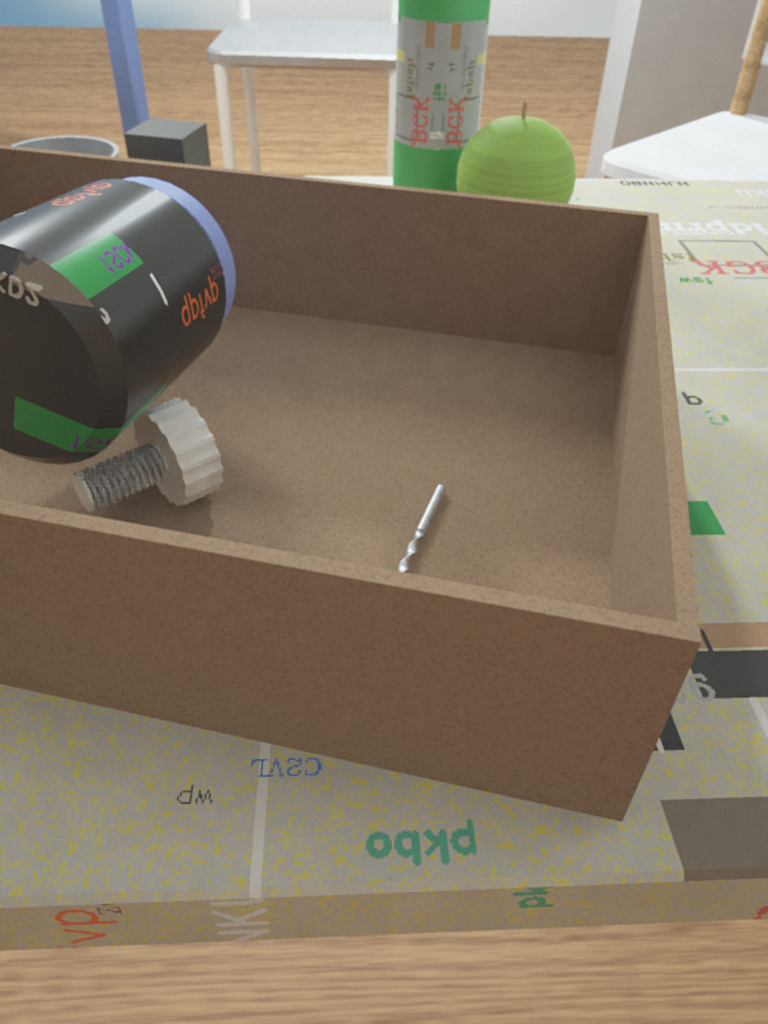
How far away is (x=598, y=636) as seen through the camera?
17.1 cm

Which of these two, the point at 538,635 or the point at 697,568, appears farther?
the point at 697,568

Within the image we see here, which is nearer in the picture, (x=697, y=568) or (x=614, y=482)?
(x=697, y=568)

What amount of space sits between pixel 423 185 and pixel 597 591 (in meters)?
0.39

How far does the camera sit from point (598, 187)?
0.61 metres

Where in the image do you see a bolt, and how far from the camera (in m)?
(160, 459), 0.289 m

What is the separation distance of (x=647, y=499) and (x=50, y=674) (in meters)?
0.18

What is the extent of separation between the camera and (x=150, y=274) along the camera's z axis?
0.26m

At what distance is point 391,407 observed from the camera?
0.36 m

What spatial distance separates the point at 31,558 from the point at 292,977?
684 mm

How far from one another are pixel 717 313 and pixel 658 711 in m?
0.34

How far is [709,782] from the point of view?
0.735 ft

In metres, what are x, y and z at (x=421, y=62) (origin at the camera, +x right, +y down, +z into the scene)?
(0.024, -0.291, 0.509)

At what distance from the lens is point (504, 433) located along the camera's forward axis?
0.35m

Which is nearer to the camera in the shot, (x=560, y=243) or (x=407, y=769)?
(x=407, y=769)

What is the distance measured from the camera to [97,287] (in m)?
0.24

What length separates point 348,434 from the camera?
1.131 ft

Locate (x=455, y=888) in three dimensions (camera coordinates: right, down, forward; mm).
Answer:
(18, 96, 201)
